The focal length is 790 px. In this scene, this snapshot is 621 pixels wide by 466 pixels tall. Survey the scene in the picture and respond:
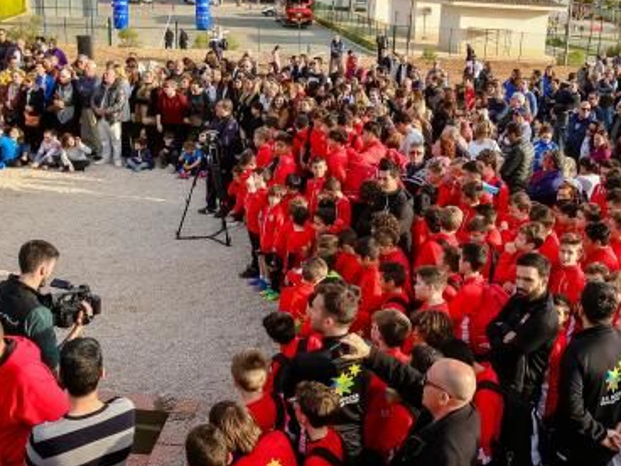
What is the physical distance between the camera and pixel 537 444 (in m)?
4.45

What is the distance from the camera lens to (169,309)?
8740mm

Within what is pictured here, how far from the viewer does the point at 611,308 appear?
4276 millimetres

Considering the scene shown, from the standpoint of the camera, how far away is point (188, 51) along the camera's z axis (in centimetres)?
3428

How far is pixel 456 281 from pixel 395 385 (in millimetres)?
1796

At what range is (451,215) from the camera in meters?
6.29

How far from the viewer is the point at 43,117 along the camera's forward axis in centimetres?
1481

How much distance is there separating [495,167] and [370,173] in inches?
58.3

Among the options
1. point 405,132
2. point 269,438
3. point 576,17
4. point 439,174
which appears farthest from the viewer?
point 576,17

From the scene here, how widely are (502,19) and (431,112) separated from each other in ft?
91.5

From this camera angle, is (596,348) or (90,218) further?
(90,218)

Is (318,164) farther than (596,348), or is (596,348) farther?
(318,164)

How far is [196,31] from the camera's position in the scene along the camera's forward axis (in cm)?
4118

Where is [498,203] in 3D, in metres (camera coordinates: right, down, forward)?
(1.94, -0.30, 7.90)

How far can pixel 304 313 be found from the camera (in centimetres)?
550

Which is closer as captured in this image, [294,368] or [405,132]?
[294,368]

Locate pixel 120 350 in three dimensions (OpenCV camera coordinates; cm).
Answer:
(-180, 114, 773)

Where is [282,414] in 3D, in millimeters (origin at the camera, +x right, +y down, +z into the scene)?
(-143, 1017, 4392)

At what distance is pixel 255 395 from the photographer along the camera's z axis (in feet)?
13.3

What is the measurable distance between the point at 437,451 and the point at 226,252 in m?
7.51

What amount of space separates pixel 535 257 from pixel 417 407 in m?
1.34

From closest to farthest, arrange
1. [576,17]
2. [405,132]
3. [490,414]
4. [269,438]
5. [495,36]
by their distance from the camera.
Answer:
[269,438], [490,414], [405,132], [495,36], [576,17]

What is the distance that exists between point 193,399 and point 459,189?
345 centimetres
